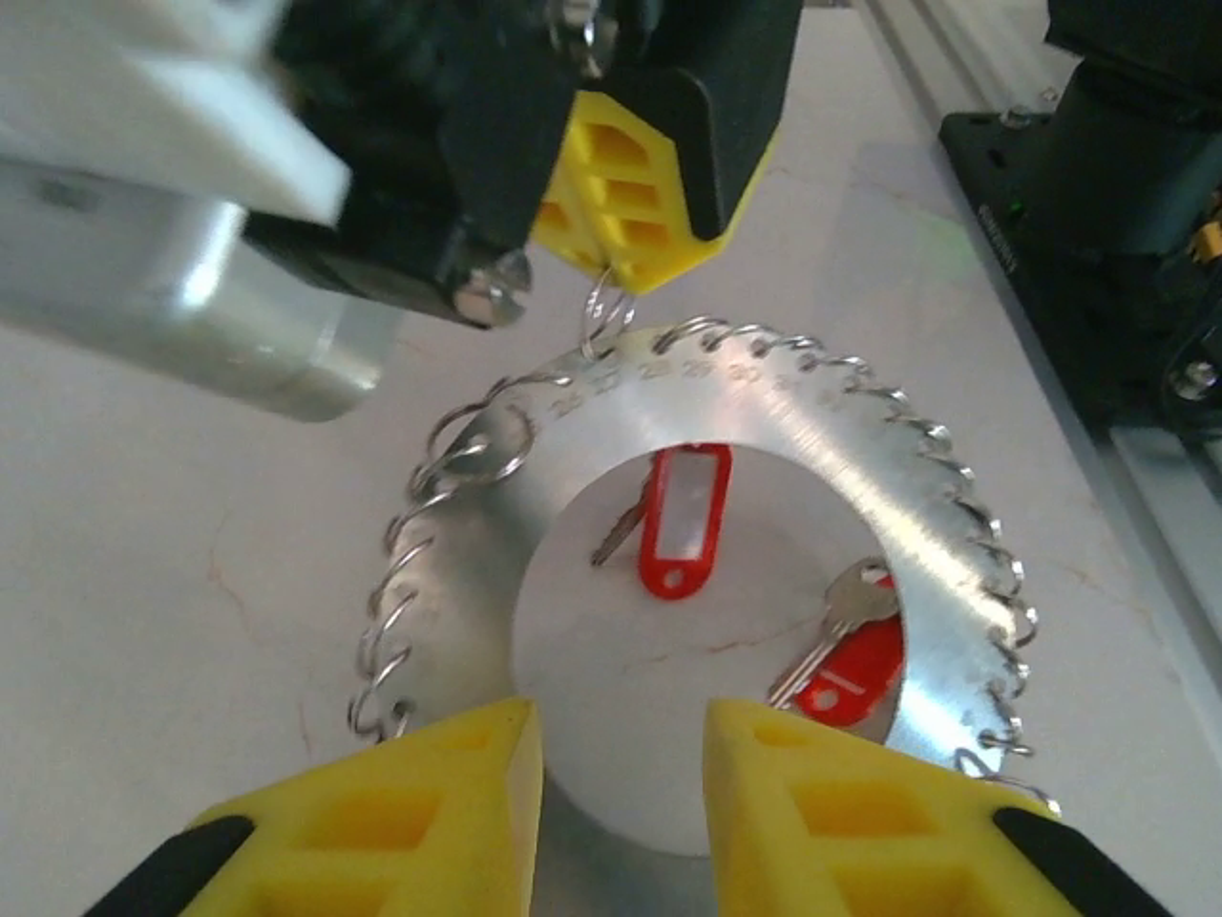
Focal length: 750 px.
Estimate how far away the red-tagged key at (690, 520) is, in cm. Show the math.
Physical size ≈ 2.1 cm
Opposite edges: (643, 513), (721, 526)
Size in pixels = √((721 − 643)² + (526 − 513)²) = 79 px
Depth = focal length × physical size / size in pixels = 750 × 2.1 / 79 = 19.9 cm
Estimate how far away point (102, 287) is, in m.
0.047
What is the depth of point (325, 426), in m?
0.249
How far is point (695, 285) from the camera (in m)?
0.295
